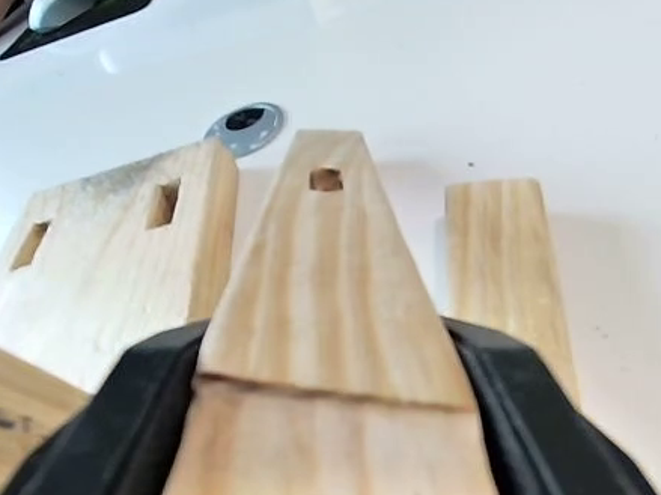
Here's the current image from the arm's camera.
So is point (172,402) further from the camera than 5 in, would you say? No
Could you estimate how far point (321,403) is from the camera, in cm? ~6.5 cm
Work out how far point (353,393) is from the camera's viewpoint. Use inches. ~2.6 in
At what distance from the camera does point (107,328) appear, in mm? ~190 mm
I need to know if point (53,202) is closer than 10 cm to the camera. No
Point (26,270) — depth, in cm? ~23.9 cm
